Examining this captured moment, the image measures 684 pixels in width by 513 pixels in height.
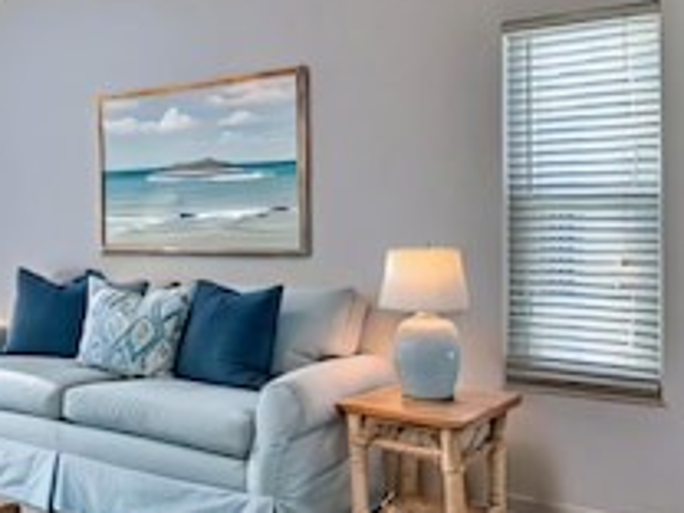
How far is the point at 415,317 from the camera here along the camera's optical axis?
392 centimetres

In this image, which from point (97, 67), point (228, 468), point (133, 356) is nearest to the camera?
point (228, 468)

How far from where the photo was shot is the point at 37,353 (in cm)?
460

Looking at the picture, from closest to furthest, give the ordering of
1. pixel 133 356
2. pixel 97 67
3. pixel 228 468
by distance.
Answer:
pixel 228 468
pixel 133 356
pixel 97 67

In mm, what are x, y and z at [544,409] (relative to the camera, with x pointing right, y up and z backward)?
(738, -594, -4154)

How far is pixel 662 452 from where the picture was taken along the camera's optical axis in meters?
3.96

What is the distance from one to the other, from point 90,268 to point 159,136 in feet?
2.92

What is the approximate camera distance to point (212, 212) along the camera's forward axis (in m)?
4.85

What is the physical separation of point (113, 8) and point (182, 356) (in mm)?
2123

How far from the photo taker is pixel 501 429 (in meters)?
3.89

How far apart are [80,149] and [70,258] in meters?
0.63

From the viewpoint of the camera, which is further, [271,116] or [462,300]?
[271,116]

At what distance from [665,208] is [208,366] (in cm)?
178

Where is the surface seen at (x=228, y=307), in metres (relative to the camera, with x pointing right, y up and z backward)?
(-0.49, -0.21, -4.07)

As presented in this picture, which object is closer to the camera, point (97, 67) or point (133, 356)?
point (133, 356)

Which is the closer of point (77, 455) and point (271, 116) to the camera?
point (77, 455)

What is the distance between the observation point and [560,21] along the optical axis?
13.1 feet

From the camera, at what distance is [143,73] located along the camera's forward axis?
5017 mm

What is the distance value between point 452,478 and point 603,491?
2.69 ft

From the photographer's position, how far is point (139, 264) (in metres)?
5.09

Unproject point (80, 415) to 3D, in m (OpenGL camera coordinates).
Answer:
(-1.05, -0.65, -3.81)

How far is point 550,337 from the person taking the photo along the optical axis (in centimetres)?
413

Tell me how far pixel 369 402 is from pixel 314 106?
4.90 ft
